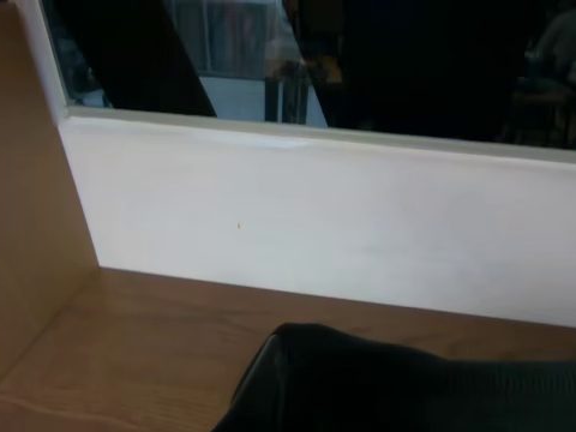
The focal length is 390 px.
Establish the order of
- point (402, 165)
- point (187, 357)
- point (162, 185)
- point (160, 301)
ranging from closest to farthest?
point (402, 165), point (187, 357), point (162, 185), point (160, 301)

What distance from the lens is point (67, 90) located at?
75.3 cm

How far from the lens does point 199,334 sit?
792mm

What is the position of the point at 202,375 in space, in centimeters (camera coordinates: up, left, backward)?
(-29.0, 15.7, -71.3)

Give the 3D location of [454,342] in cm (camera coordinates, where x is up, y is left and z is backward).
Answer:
(-25.9, -34.0, -78.6)

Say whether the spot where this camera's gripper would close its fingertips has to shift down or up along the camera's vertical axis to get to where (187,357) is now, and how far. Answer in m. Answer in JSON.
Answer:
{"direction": "down", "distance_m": 0.235}

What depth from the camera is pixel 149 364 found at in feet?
2.394

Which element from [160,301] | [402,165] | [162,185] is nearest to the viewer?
[402,165]

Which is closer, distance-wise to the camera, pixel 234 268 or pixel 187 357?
pixel 187 357

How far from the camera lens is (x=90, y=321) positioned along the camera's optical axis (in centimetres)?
81.1

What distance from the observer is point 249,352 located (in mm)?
758

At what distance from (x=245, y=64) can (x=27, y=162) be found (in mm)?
422

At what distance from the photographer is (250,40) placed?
66.2 cm

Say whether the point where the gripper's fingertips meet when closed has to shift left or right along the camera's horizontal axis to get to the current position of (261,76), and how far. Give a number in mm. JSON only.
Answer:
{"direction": "left", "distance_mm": 49}

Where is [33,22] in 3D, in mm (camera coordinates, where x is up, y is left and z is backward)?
(326, 429, -658)

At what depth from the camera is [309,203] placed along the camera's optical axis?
767 mm

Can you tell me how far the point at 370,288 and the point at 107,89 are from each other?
2.202 feet

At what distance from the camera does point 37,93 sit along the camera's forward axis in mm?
696

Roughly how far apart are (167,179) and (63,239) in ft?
0.834

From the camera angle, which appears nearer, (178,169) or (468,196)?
(468,196)

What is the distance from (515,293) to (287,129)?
58.6 centimetres

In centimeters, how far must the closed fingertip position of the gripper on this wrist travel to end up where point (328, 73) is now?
64.8

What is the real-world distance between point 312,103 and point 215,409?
56.0 centimetres

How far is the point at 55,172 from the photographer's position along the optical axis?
30.17 inches

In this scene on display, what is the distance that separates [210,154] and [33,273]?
15.86 inches

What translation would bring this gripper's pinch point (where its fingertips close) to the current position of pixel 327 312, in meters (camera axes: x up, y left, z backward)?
(-0.176, -0.084, -0.751)

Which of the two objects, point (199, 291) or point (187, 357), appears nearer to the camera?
point (187, 357)
